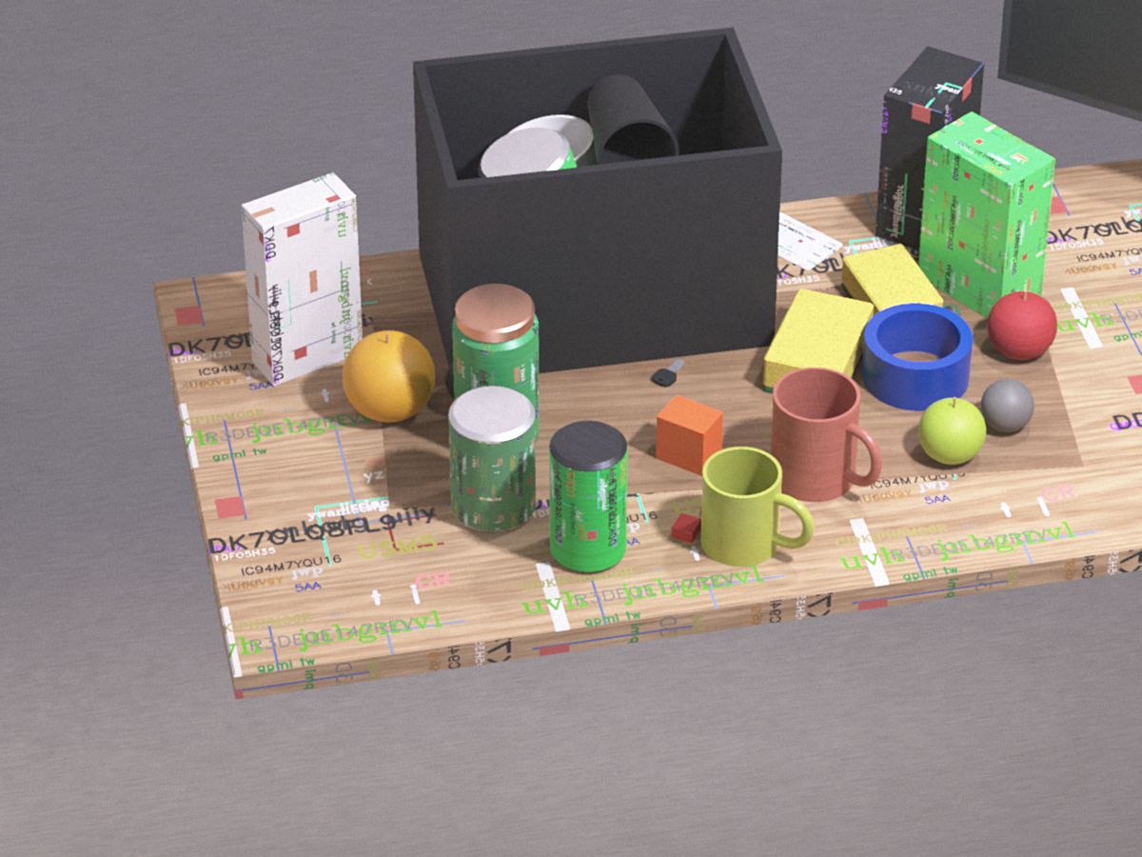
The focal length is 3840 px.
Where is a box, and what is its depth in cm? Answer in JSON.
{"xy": [909, 129], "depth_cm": 357.6}
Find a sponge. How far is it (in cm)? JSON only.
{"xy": [817, 336], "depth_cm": 349.0}
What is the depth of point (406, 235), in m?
5.048
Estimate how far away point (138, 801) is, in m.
4.245
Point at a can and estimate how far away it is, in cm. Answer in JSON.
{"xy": [588, 496], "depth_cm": 324.2}
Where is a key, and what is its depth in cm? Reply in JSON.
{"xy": [667, 374], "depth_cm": 350.5}
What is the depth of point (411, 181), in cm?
514.1
